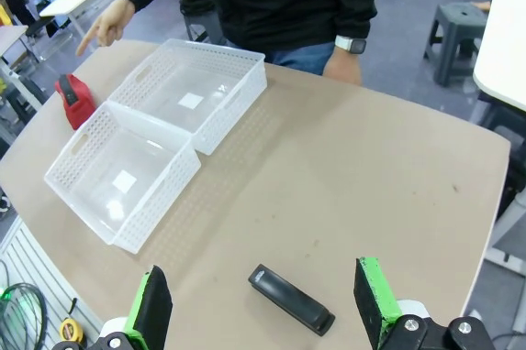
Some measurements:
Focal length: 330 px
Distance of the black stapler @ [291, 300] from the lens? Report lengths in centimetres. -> Roughly 38.7 centimetres.
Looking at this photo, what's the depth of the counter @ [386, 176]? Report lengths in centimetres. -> Depth: 49.4 centimetres.
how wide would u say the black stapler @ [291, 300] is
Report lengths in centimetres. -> Just about 3.2 centimetres.
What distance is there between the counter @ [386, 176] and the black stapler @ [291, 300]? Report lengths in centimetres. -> Around 23.6 centimetres.
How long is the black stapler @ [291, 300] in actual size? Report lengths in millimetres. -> Around 121 millimetres long.
